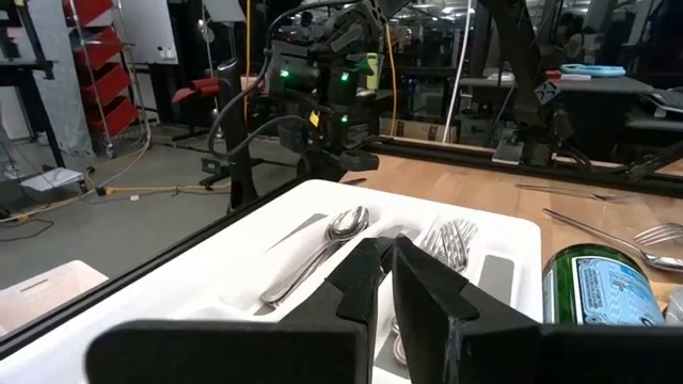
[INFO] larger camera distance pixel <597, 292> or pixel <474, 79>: pixel <474, 79>
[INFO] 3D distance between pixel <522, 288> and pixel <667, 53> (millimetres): 3928
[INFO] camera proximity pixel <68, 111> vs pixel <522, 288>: pixel <522, 288>
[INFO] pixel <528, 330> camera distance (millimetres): 36
